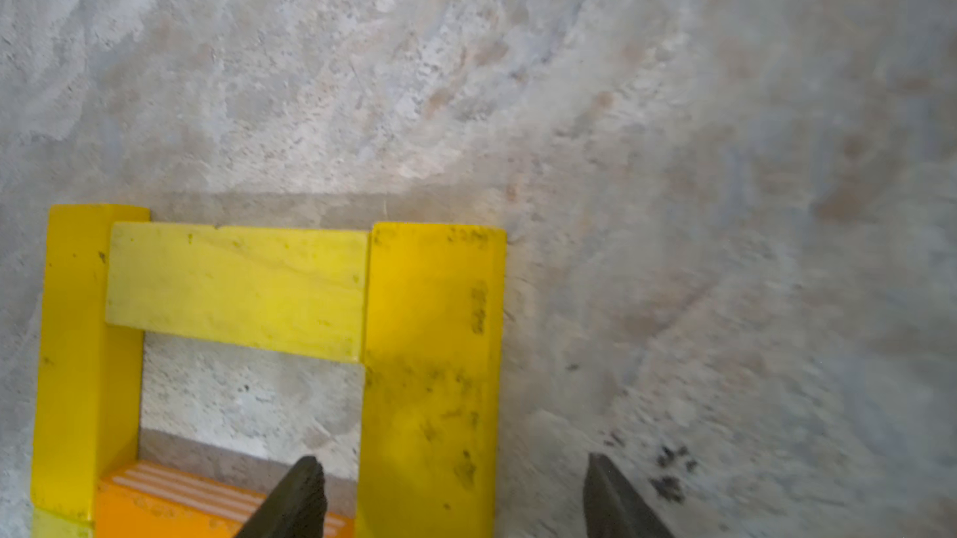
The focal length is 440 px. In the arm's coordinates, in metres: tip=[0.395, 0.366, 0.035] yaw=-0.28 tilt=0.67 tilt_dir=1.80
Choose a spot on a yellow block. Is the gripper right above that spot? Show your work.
Yellow block: at (430, 371)
Spot straight below the gripper: (452, 469)
Error right in the picture ≈ -0.006 m
Error up in the picture ≈ 0.019 m
Picture right, in the arm's axes = (cos(yaw), sin(yaw)) = (cos(-0.28), sin(-0.28)) = (0.961, -0.276)
Picture up, in the arm's axes = (-sin(yaw), cos(yaw)) = (0.276, 0.961)
Move = error right × picture right + error up × picture up = -0.006 × (0.961, -0.276) + 0.019 × (0.276, 0.961) = (-0.001, 0.020) m
New position = tip + move = (0.395, 0.366) + (-0.001, 0.020) = (0.394, 0.386) m
Length of the move = √((-0.001)² + 0.020²) = 0.02002 m
Lined up (within 0.02 m)? 0.02002 ≥ 0.02, so no
